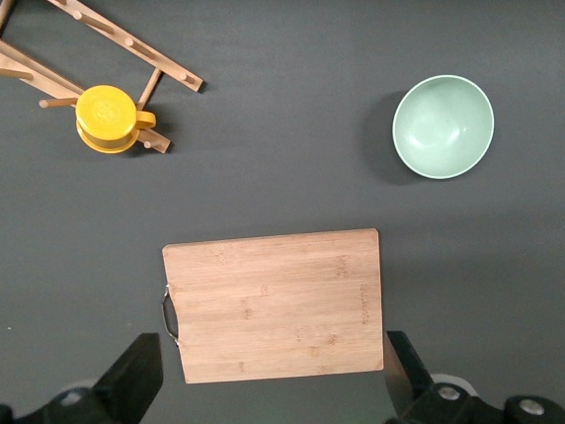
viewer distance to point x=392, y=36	0.527 meters
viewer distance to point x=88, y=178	0.590 meters
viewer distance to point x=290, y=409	0.657 meters
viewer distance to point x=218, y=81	0.551 meters
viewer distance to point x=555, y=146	0.546 meters
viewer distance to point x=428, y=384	0.112 meters
